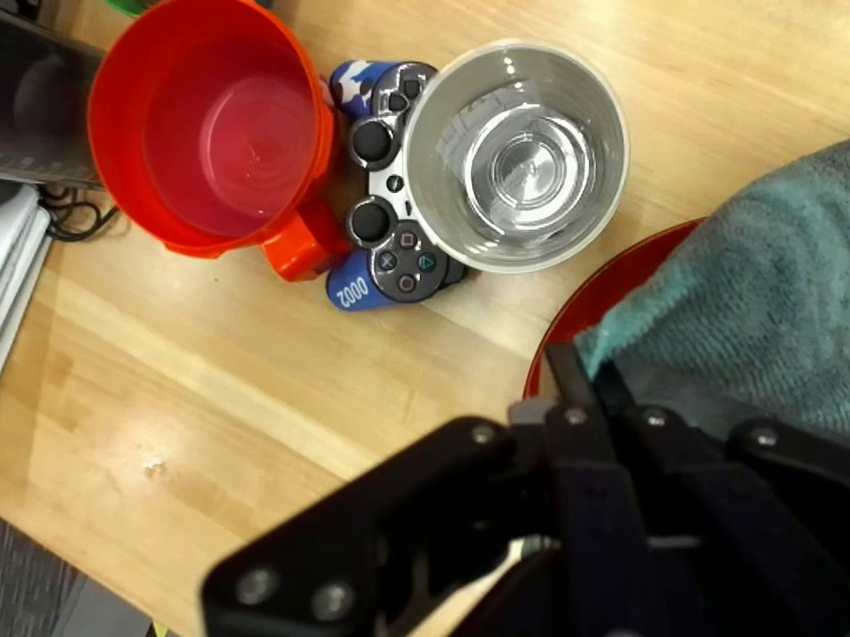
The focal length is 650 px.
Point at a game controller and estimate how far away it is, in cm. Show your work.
Pixel: (392, 272)
Opposite edges: (395, 303), (400, 63)
Span in the image = √((400 − 395)² + (303 − 63)²) = 240 px
Real span ≈ 13.4 cm
Depth = focal length × real span / span in the image = 650 × 13.4 / 240 = 36.3 cm
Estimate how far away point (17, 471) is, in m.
0.505
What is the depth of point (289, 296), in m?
0.435
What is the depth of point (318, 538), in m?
0.092
